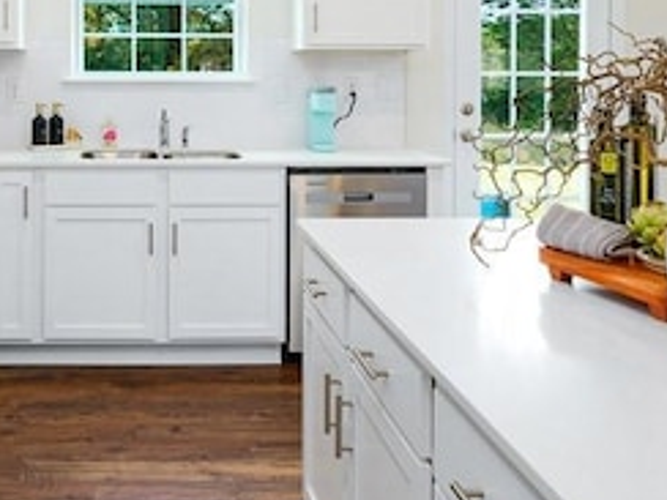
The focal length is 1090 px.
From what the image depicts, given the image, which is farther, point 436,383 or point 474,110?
point 474,110

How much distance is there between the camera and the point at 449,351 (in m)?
1.49

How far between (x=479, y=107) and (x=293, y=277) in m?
1.40

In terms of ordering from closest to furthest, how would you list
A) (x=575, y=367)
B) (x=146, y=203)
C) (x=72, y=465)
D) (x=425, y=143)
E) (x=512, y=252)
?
(x=575, y=367) < (x=512, y=252) < (x=72, y=465) < (x=146, y=203) < (x=425, y=143)

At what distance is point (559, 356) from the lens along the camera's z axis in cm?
148

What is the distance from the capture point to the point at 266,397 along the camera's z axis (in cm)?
412

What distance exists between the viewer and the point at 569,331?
1631mm

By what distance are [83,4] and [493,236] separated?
3.11 metres

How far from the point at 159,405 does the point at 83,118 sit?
163 centimetres

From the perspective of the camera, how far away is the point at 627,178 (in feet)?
6.92

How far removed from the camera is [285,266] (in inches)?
179

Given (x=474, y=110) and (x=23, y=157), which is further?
(x=474, y=110)

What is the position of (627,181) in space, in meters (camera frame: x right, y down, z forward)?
(0.53, -0.13, 2.11)

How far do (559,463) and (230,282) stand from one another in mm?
3514

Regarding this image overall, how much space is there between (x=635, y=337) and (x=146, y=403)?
2650mm

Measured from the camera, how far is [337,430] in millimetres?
2269

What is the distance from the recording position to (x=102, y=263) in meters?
4.40

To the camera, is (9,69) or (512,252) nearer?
(512,252)

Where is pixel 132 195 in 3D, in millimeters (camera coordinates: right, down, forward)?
(-824, -223, 4385)

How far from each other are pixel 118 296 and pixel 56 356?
382mm

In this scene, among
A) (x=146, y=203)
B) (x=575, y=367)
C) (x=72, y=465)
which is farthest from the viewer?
(x=146, y=203)

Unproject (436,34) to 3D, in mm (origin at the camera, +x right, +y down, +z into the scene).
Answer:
(476, -1029, 5257)

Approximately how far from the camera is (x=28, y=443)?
136 inches
